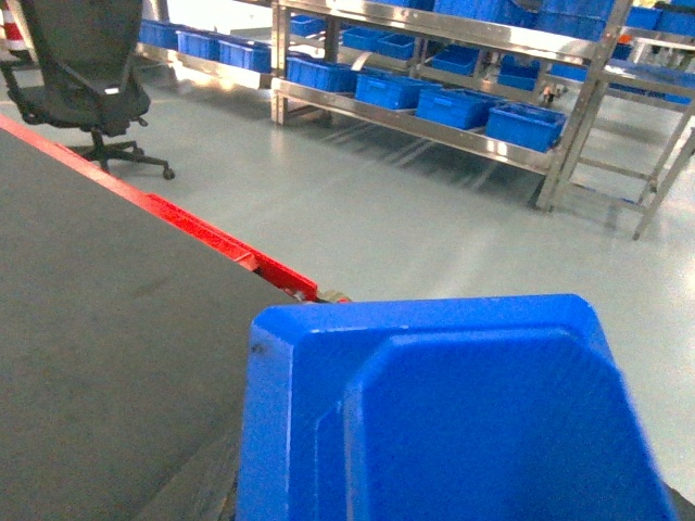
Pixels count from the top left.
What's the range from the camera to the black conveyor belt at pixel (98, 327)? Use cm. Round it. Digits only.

43

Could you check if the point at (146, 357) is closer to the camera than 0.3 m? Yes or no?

no

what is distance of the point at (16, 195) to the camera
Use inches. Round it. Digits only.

25

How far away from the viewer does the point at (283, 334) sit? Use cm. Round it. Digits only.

7

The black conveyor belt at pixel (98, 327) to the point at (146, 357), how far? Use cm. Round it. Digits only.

7

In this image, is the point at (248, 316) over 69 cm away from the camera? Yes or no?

no

